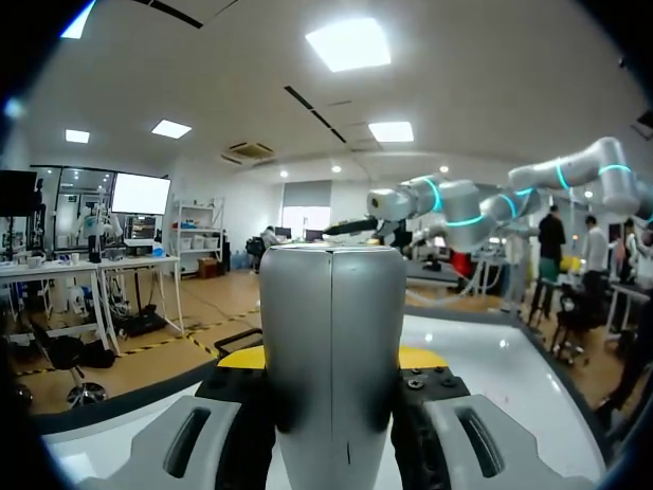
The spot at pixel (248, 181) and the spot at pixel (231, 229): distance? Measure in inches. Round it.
51 in
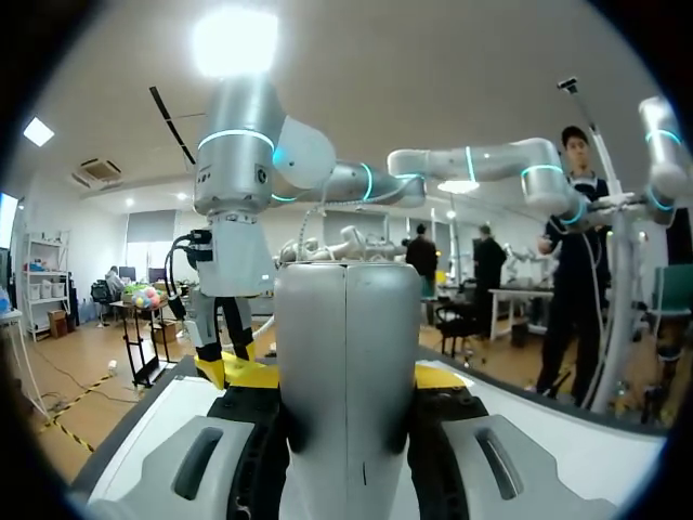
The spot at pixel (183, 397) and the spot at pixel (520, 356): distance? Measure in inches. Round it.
116 in
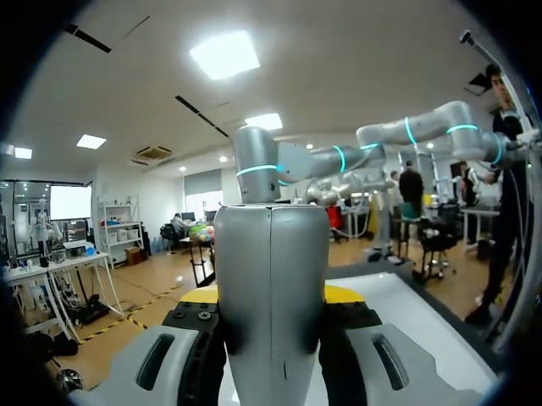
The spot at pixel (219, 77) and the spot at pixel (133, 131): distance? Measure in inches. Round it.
78 in
